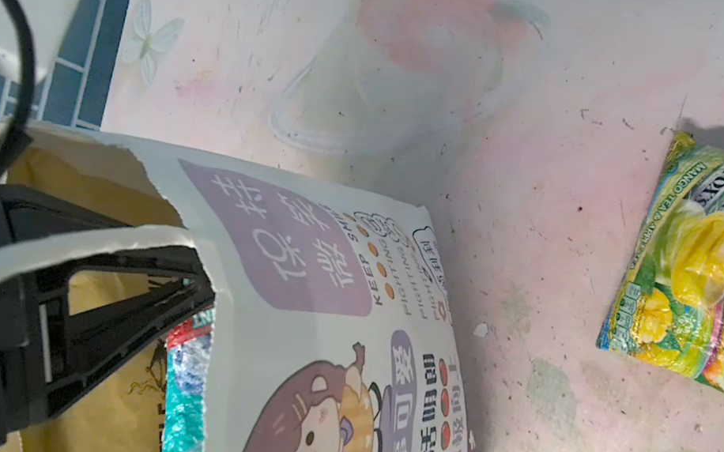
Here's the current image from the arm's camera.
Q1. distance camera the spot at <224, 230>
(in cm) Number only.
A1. 17.5

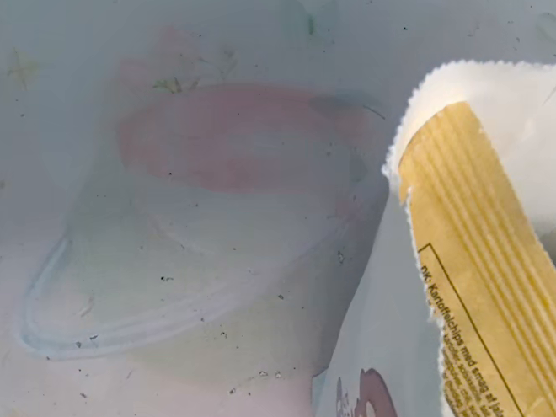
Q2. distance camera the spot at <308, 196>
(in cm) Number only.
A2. 40.3

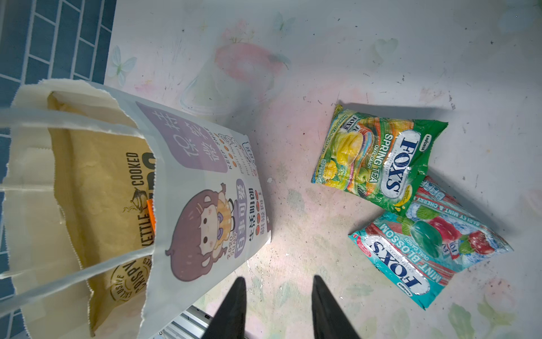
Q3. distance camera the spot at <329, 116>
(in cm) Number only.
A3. 34.5

